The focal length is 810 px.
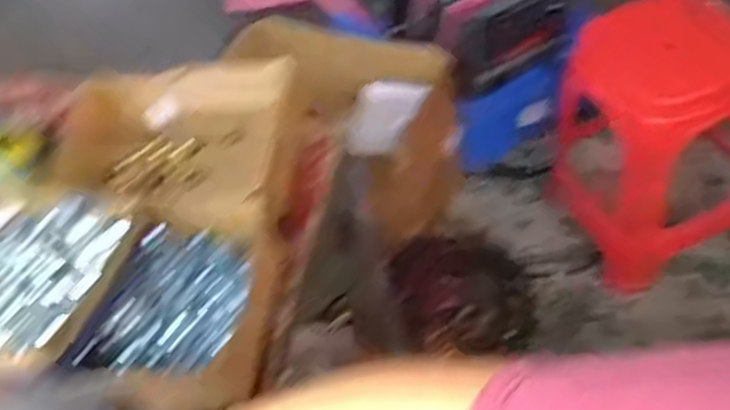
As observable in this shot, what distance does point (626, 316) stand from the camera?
4.967ft

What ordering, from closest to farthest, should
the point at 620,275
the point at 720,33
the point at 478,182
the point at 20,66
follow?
1. the point at 720,33
2. the point at 620,275
3. the point at 478,182
4. the point at 20,66

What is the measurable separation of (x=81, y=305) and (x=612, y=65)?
110.4 cm

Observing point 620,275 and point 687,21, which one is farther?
point 620,275

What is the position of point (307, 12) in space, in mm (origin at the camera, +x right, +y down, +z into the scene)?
(-117, -415, 1844)

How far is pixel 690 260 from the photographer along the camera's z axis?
152.0 cm

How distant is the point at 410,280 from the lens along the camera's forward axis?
1515mm

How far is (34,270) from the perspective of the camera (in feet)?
2.215

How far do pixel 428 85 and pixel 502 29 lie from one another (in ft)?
0.597

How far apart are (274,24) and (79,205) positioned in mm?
1060

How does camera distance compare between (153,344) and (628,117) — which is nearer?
(153,344)

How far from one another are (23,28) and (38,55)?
80 millimetres

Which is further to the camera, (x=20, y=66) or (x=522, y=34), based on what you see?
(x=20, y=66)

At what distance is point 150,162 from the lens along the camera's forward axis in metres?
0.873

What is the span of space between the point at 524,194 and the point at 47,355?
1.319 m

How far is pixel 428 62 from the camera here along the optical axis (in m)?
1.602

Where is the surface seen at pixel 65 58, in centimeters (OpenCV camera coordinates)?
(-83.3, -40.8, 252.1)

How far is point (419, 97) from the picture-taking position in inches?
63.06

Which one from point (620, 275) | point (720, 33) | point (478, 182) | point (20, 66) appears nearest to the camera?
point (720, 33)

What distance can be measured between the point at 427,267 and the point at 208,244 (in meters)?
0.830

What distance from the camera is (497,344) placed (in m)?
1.496

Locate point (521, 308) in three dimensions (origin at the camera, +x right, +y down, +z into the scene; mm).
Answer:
(304, 201, 1548)

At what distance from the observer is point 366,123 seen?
5.340 ft
